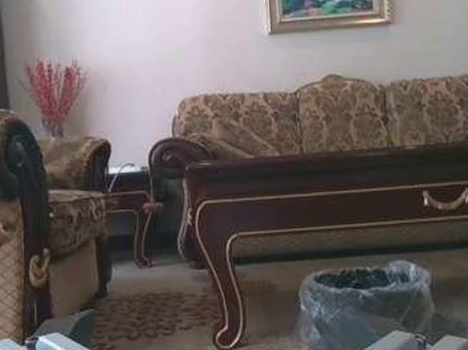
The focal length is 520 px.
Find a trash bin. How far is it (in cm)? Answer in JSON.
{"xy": [351, 306], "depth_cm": 87.4}
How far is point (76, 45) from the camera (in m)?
3.419
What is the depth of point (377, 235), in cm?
246.1
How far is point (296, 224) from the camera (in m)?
1.358
